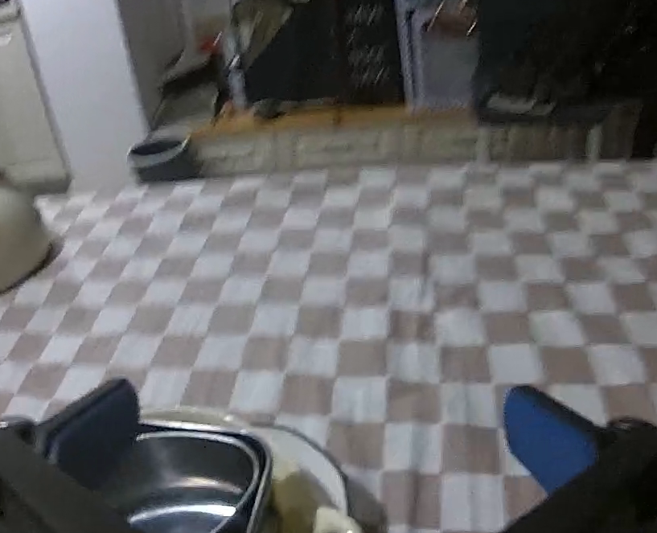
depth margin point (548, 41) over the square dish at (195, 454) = 146.0 centimeters
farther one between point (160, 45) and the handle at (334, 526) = Point (160, 45)
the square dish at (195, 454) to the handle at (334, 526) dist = 7.6 centimeters
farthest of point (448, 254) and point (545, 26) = Point (545, 26)
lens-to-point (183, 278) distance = 55.3 centimeters
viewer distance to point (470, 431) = 37.4 centimeters
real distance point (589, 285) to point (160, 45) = 222.8 centimeters
